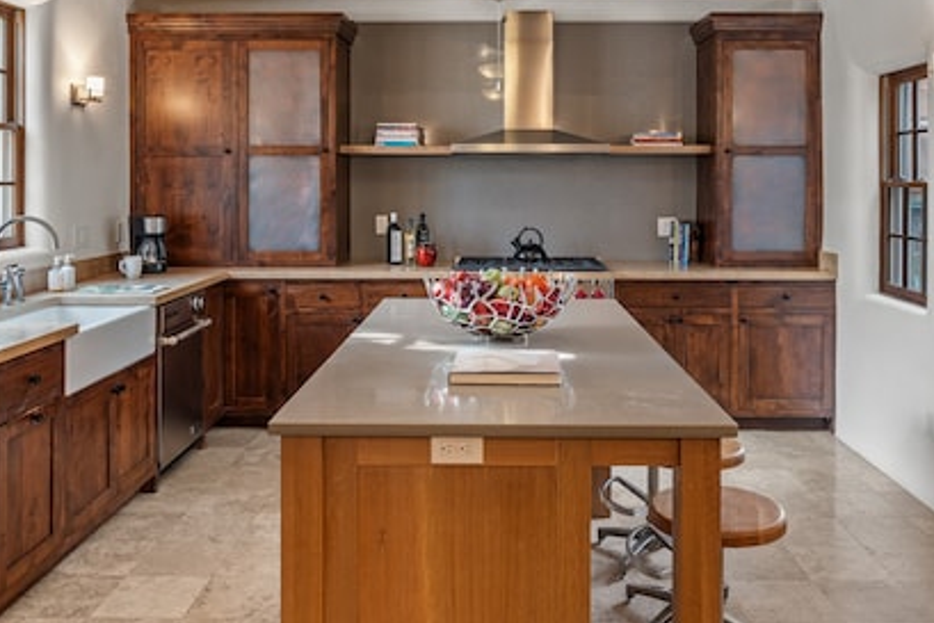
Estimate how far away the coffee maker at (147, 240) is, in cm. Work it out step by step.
Edge pixels: (150, 215), (149, 273)
Physical size ≈ 33.4 cm
Apparent size = √((150 − 149)² + (273 − 215)²) = 58 px
Focal length ≈ 910 px
Depth = focal length × physical size ÷ apparent size = 910 × 33.4 ÷ 58 = 524.0 cm
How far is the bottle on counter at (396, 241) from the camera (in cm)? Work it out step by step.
Edge pixels: (395, 211), (395, 265)
Physical size ≈ 34.2 cm
Apparent size = 265 − 211 = 54 px
Depth = focal length × physical size ÷ apparent size = 910 × 34.2 ÷ 54 = 576.3 cm
